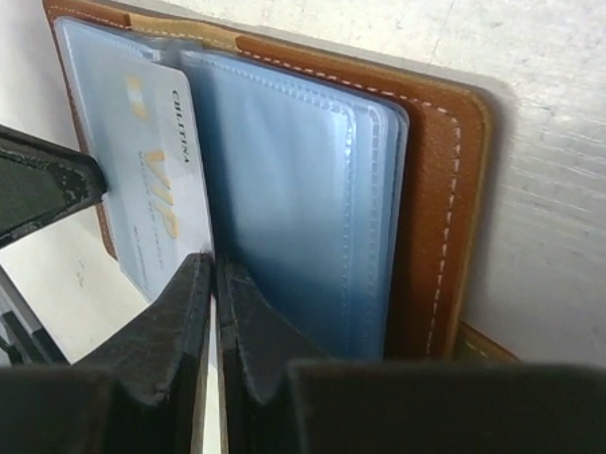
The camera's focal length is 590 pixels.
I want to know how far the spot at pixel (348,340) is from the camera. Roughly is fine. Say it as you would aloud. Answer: five inches
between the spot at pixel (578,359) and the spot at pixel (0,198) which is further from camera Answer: the spot at pixel (0,198)
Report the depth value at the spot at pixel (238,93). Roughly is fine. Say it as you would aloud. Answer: five inches
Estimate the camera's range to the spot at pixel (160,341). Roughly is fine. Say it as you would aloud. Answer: three inches
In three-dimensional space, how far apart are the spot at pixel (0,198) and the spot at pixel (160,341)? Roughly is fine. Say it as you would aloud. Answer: five inches
